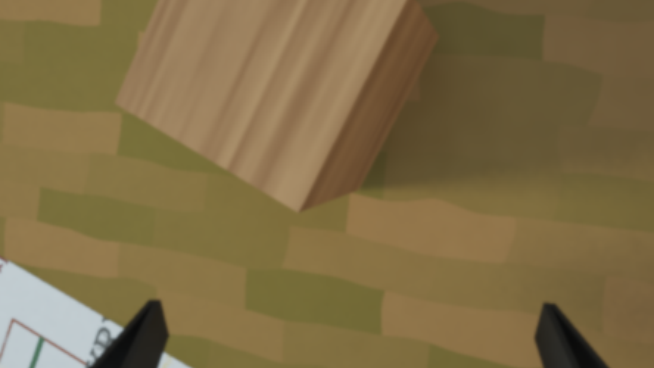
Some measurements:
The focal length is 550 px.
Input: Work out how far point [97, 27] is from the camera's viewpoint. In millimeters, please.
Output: approximately 226 mm
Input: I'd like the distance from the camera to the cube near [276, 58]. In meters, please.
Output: approximately 0.139 m
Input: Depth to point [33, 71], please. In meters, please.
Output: approximately 0.238 m
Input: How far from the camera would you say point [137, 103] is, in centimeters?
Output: approximately 15.2 cm
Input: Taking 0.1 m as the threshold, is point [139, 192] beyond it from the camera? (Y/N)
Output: Y
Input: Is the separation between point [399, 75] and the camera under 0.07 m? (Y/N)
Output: N
